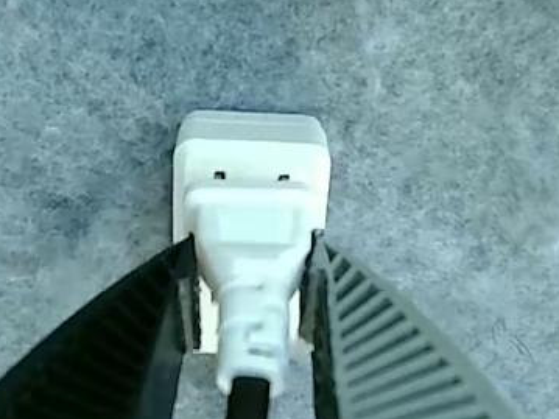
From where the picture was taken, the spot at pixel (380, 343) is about 103 millimeters away.
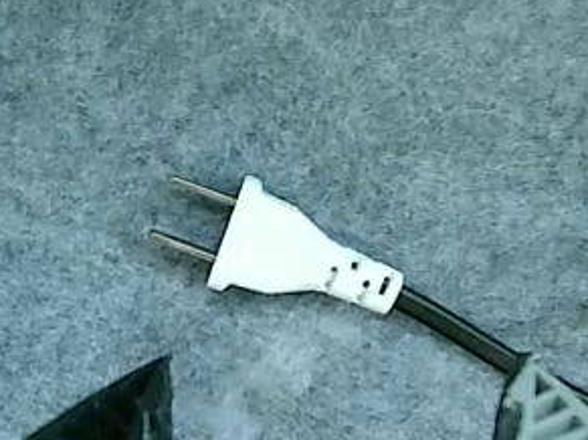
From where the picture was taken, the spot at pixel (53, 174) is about 196 millimeters away.
